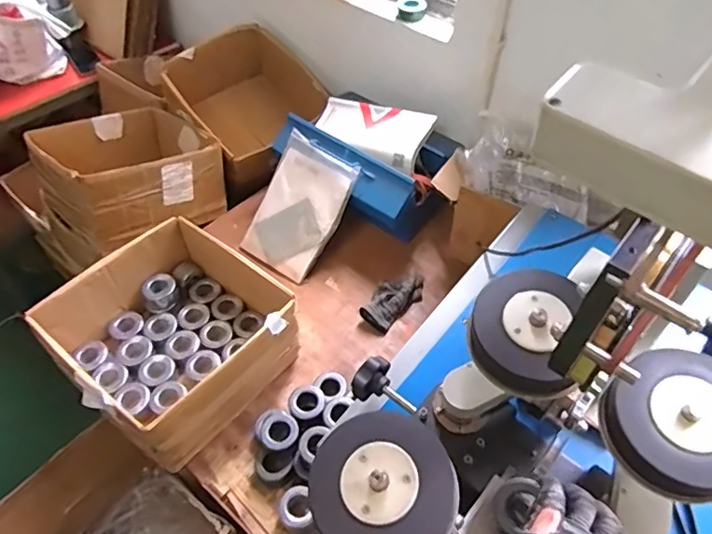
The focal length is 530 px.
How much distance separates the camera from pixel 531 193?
100.2 cm

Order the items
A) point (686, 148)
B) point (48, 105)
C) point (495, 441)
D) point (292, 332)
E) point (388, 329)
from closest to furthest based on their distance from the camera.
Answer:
point (686, 148)
point (495, 441)
point (292, 332)
point (388, 329)
point (48, 105)

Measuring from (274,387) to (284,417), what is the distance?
11.4 cm

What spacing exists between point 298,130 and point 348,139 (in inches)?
4.47

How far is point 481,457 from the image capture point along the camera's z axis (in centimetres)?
63.4

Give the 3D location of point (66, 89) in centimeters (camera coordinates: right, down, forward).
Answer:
(-84.1, -51.7, 155.9)

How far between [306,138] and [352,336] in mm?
431

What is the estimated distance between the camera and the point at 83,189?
104.0cm

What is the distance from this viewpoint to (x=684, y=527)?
0.620m

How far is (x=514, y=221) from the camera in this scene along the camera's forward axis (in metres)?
0.908

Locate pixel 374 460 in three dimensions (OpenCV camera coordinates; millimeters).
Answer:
(18, 180, 491)

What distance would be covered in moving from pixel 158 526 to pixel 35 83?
4.196 feet

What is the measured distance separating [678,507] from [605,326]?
34.4 centimetres

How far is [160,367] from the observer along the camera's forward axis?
37.71 inches

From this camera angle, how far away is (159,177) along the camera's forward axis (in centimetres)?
109.5

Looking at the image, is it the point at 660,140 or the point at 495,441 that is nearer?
the point at 660,140

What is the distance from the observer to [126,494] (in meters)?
1.047

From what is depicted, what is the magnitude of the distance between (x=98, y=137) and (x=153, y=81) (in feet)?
1.418

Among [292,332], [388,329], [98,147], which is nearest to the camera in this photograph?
[292,332]

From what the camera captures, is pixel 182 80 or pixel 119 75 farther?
pixel 119 75

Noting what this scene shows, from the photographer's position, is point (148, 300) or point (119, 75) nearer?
point (148, 300)

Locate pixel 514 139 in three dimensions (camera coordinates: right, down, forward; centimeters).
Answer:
(29.5, -23.7, 97.4)

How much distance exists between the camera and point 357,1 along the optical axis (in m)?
1.181
